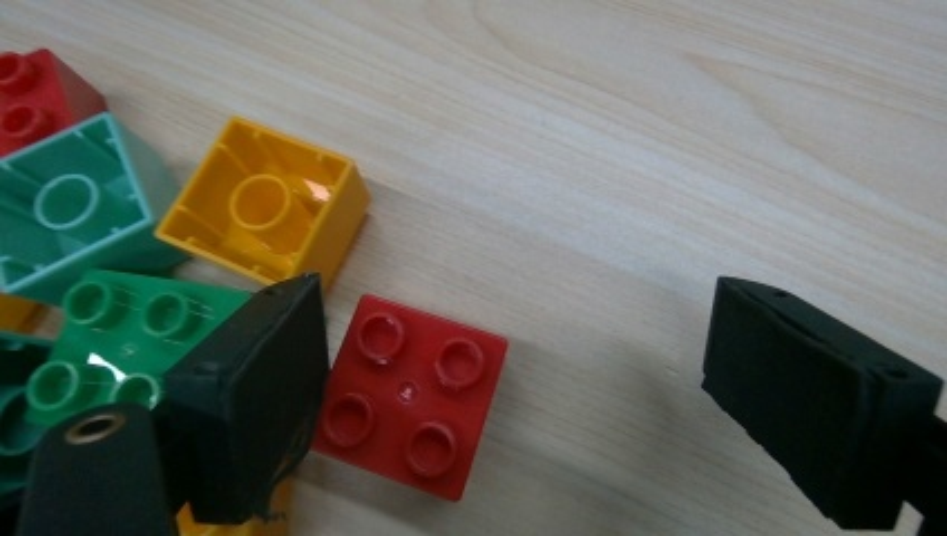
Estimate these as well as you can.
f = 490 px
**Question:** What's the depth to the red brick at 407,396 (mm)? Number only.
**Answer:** 95

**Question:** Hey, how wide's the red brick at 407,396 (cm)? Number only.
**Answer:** 3.2

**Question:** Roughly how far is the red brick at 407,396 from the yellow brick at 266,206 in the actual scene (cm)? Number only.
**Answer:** 5.3

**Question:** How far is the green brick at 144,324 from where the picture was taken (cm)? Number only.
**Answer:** 9.3

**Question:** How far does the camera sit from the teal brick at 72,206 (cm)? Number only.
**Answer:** 11.0

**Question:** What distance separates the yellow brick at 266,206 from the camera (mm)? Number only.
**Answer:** 109

